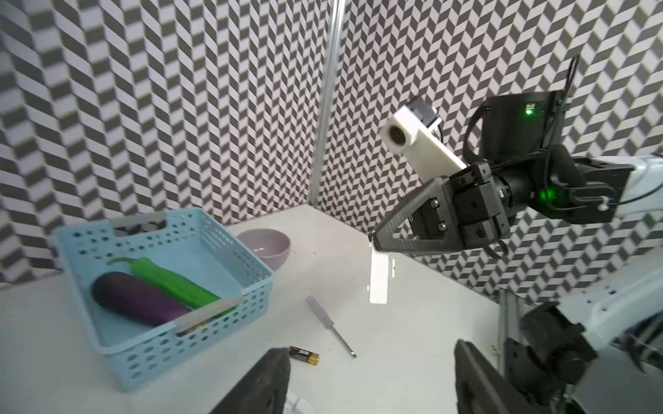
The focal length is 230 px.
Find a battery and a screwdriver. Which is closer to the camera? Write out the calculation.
Battery: pixel (300, 354), depth ≈ 36.5 cm
Screwdriver: pixel (314, 305), depth ≈ 45.4 cm
Depths: 36.5 < 45.4
Answer: battery
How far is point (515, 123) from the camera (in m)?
0.228
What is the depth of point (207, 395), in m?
0.297
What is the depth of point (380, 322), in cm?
46.1
